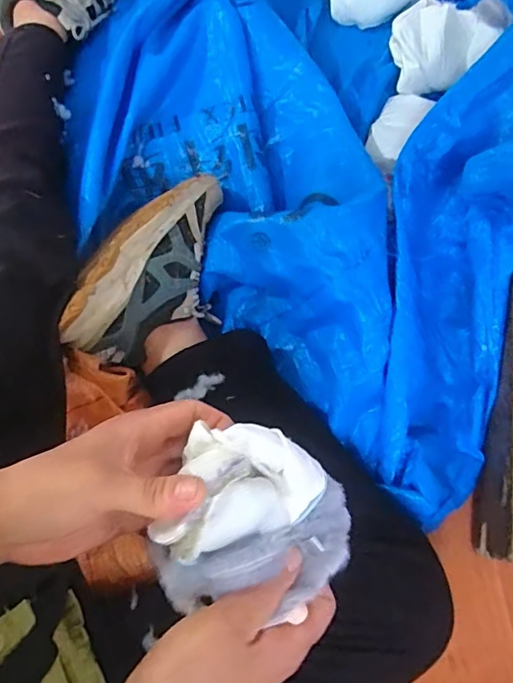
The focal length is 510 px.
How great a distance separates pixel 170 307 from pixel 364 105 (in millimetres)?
404

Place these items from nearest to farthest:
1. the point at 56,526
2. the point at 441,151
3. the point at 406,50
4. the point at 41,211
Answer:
the point at 56,526
the point at 41,211
the point at 441,151
the point at 406,50

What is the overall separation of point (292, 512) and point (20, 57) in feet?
2.203

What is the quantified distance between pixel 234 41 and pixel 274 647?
698 millimetres

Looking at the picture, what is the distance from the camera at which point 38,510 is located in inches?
10.16

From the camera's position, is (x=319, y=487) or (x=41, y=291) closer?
(x=319, y=487)

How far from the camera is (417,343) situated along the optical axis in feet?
1.869

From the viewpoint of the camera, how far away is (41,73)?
2.036 feet

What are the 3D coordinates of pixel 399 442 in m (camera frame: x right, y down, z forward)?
(0.155, 0.108, 0.556)

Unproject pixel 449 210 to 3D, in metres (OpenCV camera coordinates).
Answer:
(0.235, -0.160, 0.620)

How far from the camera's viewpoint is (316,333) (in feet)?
1.970

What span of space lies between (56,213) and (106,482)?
0.378 metres

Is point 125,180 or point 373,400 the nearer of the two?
point 373,400

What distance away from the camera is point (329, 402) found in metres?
0.581

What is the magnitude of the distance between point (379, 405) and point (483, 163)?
0.877ft

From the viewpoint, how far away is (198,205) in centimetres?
60.0

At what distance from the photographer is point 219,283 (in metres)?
0.624

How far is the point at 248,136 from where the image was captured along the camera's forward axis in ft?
2.120

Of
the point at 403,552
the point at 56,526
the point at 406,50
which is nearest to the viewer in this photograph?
the point at 56,526

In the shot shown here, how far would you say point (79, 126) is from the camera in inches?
26.61

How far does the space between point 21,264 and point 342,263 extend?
33.2 cm

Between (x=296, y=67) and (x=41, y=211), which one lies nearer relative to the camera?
(x=41, y=211)

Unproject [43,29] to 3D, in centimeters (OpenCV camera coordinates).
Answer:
(-28.8, -42.2, 66.4)
